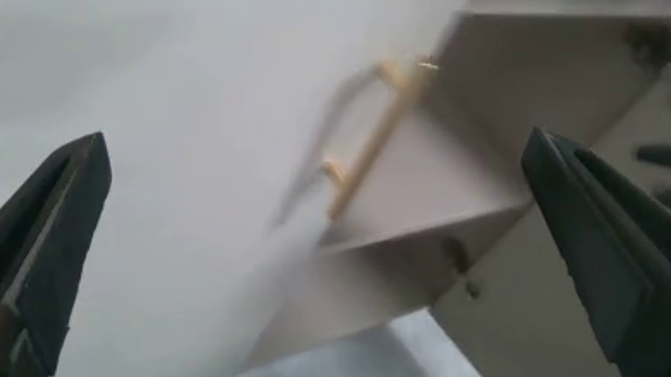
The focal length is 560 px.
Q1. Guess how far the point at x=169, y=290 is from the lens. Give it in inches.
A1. About 15.9 inches

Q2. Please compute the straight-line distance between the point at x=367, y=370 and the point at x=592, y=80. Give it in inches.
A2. About 22.2 inches

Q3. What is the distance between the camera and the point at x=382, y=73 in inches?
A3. About 12.5 inches

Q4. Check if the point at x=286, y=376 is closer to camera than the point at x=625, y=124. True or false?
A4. False

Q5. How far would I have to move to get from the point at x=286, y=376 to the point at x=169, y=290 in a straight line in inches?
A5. About 20.8 inches

